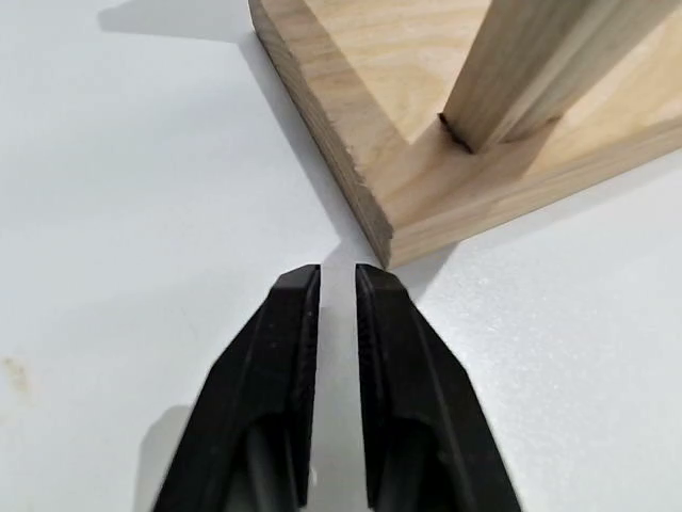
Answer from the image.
How far from the camera would you say the spot at pixel (x=617, y=338) is? -> 107 mm
What's the distance between the spot at pixel (x=494, y=114) and the spot at pixel (x=283, y=319)? -> 74 mm
Is the spot at pixel (x=513, y=269) more distant from the camera than 200 mm? Return a boolean. -> false
Compared with the spot at pixel (x=577, y=246), is the spot at pixel (x=494, y=114) closer to the camera? Return a boolean. -> true
How much distance separates the camera from the spot at pixel (x=283, y=319)? -> 68 mm
The spot at pixel (x=297, y=316) to the spot at pixel (x=513, y=269), how far? -> 86 mm
